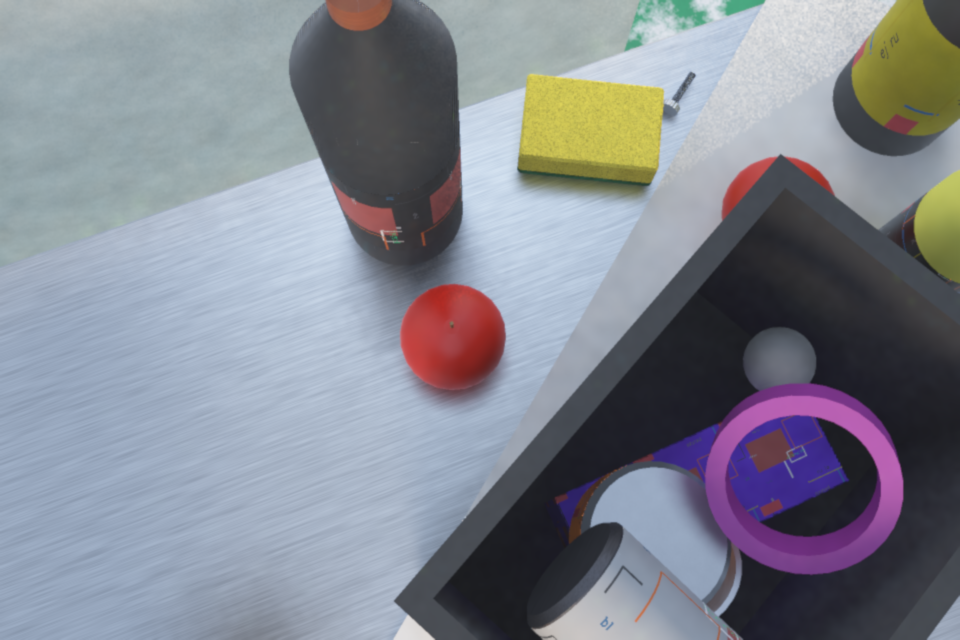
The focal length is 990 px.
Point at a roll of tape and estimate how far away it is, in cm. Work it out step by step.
Location: (796, 548)
Edge pixels: (705, 478), (901, 478)
Size in the image = 901 − 705 = 196 px
Real size ≈ 9.5 cm
Distance = focal length × real size / size in the image = 990 × 9.5 / 196 = 48.0 cm
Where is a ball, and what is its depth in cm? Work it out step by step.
Location: (779, 358)
Edge pixels: (743, 362), (813, 351)
Size in the image = √((813 − 743)² + (362 − 351)²) = 71 px
Real size ≈ 4.0 cm
Distance = focal length × real size / size in the image = 990 × 4.0 / 71 = 55.8 cm
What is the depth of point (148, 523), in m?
0.691
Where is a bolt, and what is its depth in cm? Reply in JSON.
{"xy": [673, 103], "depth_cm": 74.6}
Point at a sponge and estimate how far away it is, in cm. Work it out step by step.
Location: (591, 130)
Edge pixels: (522, 123), (660, 137)
Size in the image = √((660 − 522)² + (137 − 123)²) = 139 px
Real size ≈ 10.1 cm
Distance = focal length × real size / size in the image = 990 × 10.1 / 139 = 71.9 cm
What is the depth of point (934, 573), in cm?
47.4
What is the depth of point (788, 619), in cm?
60.6
